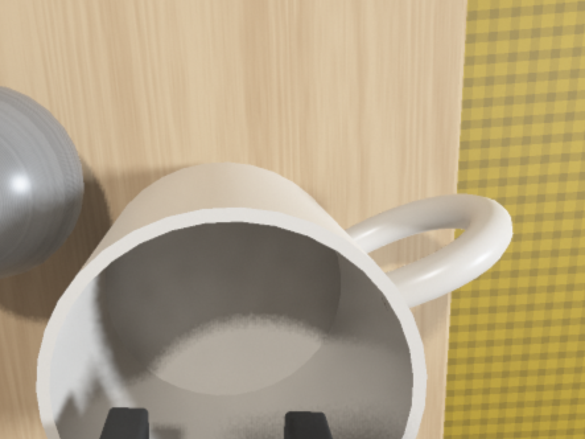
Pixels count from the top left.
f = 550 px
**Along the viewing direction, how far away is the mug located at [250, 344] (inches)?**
About 7.9 in.

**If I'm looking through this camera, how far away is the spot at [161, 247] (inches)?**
That's 7.4 in.

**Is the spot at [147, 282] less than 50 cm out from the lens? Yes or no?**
Yes.

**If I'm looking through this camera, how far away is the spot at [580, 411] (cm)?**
The spot at [580, 411] sits about 100.7 cm away.

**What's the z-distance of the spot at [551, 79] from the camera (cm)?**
87.0 cm, roughly.

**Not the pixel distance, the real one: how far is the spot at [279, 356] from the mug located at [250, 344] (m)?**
0.012 m

